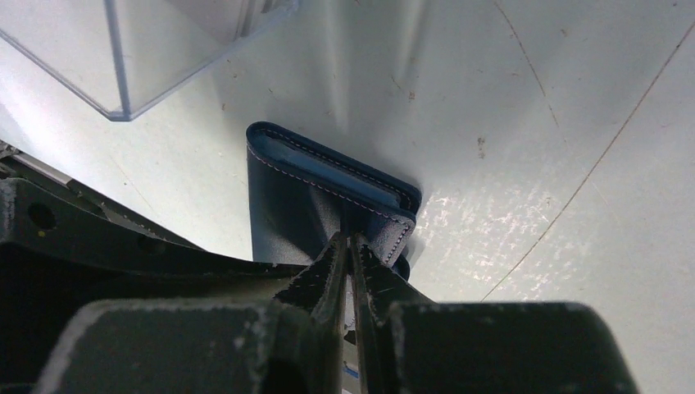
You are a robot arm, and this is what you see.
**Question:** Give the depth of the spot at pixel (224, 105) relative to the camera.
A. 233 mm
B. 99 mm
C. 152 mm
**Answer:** C

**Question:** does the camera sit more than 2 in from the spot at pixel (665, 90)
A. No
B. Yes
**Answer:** B

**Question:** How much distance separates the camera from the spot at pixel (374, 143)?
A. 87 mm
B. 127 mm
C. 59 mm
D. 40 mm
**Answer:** B

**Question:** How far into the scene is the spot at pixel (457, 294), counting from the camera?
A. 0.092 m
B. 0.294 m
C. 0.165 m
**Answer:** C

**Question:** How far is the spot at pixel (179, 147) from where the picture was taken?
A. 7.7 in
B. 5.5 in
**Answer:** A

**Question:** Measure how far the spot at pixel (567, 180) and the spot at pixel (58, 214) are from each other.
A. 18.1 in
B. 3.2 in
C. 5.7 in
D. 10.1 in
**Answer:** C

